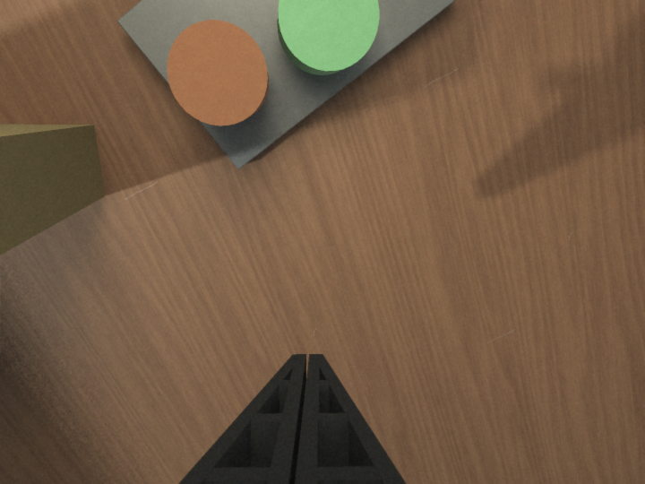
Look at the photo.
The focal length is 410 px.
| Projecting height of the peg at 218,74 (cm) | 6 |
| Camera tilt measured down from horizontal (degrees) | 70 |
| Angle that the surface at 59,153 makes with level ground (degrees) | 90 |
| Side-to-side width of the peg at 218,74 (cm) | 4 |
